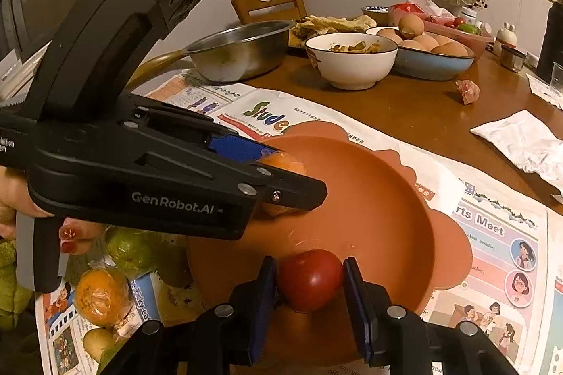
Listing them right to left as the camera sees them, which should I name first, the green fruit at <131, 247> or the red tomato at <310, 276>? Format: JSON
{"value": "the red tomato"}
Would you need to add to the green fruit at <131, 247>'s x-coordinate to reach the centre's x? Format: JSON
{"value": "yes"}
